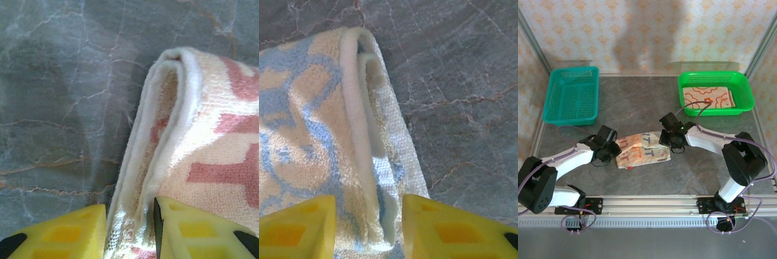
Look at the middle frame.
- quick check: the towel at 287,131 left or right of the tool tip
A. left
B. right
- A.
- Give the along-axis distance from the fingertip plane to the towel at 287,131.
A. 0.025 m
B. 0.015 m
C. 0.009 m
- A.
